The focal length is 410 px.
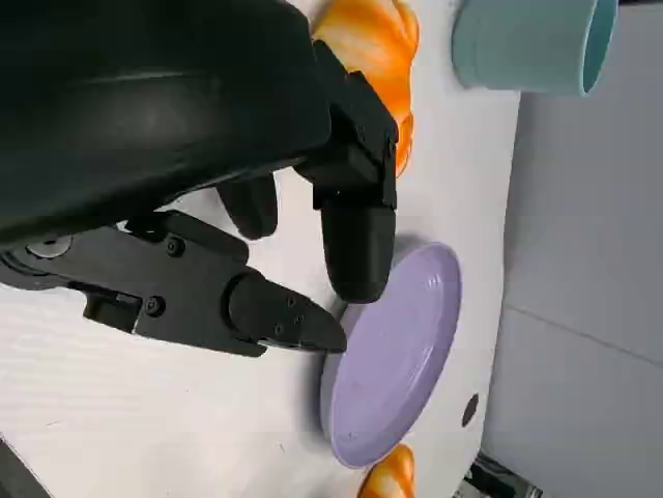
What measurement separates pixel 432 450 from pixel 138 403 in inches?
18.32

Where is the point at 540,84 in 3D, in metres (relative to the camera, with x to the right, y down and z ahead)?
(0.140, -0.115, 0.279)

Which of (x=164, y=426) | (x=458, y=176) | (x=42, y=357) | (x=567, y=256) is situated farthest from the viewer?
(x=567, y=256)

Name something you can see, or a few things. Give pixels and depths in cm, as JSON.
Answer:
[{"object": "purple plate", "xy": [399, 364], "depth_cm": 38.5}]

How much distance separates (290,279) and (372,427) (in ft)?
0.665

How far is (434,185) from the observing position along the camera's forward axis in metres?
0.350

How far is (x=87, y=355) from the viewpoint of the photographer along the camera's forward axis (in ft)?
0.543

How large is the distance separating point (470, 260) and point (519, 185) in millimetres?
125

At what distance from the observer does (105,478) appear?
18.7 cm

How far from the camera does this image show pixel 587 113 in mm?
422

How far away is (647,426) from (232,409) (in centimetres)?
57.2

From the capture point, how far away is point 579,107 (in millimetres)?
426

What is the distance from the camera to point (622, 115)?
40.0 centimetres

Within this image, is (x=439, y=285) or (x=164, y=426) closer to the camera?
(x=164, y=426)

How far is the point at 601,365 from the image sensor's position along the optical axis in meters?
0.534

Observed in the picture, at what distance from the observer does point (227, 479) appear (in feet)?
0.825

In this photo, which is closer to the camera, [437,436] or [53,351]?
[53,351]

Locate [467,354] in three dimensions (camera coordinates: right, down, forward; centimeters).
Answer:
(17.5, 14.0, 54.7)
